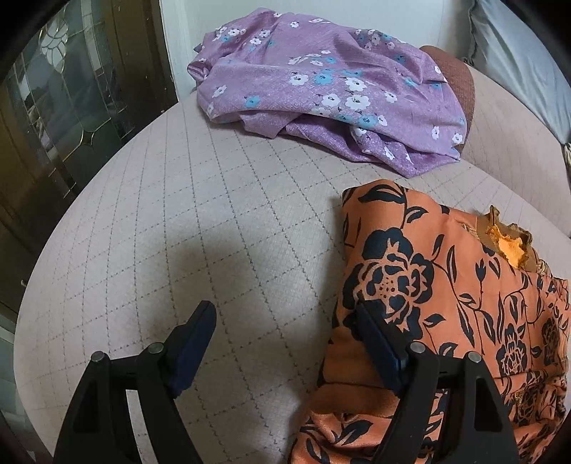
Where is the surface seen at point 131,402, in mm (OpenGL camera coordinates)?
(-115, -118, -100)

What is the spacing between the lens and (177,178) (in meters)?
0.230

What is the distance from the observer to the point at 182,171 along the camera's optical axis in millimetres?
235

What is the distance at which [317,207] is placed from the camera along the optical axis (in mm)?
204

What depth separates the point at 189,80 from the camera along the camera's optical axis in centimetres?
64.8

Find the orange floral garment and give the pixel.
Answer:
(446,286)

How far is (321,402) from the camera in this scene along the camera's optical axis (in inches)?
3.74

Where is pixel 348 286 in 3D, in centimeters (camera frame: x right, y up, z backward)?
(3.8, -2.5, -12.5)

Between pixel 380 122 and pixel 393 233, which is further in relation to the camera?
pixel 380 122

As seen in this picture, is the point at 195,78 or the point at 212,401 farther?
the point at 195,78

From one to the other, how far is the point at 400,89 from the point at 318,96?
0.139 m

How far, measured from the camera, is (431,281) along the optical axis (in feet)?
0.391

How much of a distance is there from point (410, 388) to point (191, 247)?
0.594ft

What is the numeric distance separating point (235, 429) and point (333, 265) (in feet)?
0.469

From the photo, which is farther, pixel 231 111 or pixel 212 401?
pixel 231 111

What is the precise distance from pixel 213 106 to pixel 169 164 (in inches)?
4.06

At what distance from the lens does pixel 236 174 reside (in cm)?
23.0

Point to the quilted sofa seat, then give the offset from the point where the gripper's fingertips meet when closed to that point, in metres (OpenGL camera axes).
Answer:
(214, 221), offset (-0.064, 0.056, -0.063)

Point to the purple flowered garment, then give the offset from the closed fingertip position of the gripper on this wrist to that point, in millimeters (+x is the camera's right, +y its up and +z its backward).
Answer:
(321, 82), offset (43, 223, -70)

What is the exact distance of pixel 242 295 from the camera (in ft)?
0.513
